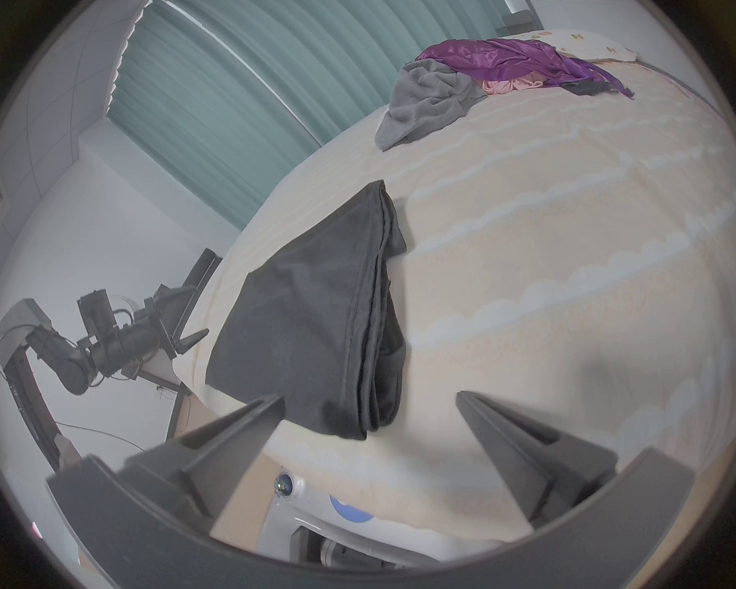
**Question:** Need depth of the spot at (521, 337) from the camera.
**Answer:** 0.086 metres

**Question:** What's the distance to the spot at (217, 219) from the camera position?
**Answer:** 2.057 metres

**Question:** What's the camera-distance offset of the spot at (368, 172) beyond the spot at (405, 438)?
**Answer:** 0.227 metres

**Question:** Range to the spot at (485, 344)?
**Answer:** 0.095 metres

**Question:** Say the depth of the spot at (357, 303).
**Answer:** 0.145 metres

